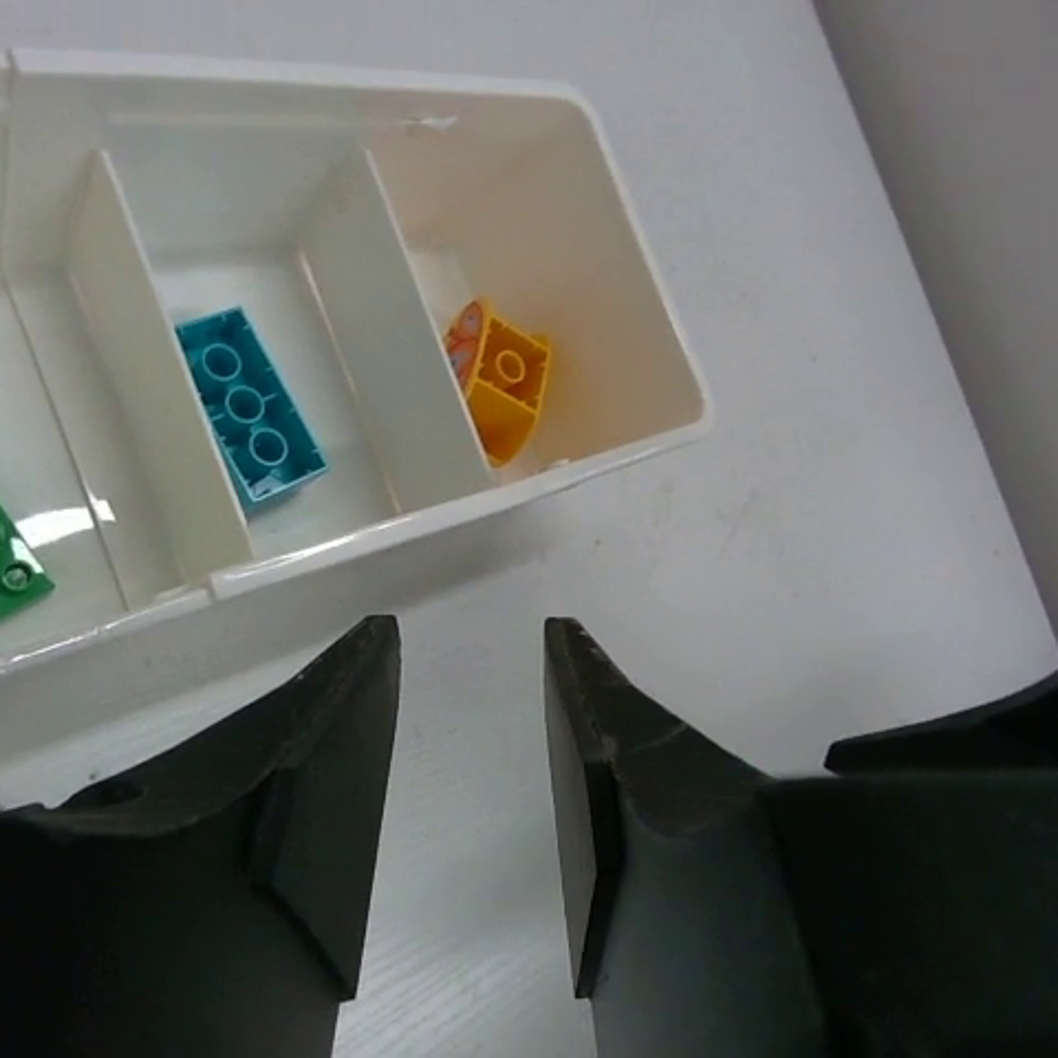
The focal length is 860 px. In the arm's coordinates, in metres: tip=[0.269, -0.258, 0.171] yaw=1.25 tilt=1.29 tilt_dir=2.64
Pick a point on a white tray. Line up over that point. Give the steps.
White tray: at (23, 214)
Spot straight below the gripper: (220, 737)
Error right in the image: about -0.086 m
Error up in the image: about 0.141 m
Image right, in the arm's axes = (cos(yaw), sin(yaw)) = (cos(1.25), sin(1.25)) = (0.315, 0.949)
Image up, in the arm's axes = (-sin(yaw), cos(yaw)) = (-0.949, 0.315)
Move = error right * image right + error up * image up = -0.086 * (0.315, 0.949) + 0.141 * (-0.949, 0.315) = (-0.161, -0.037) m
Goal = tip + move = (0.269, -0.258) + (-0.161, -0.037) = (0.108, -0.295) m
Distance to move = sqrt((-0.161)^2 + (-0.037)^2) = 0.165 m
Already lined up (within 0.02 m)? 0.165 >= 0.02, so no
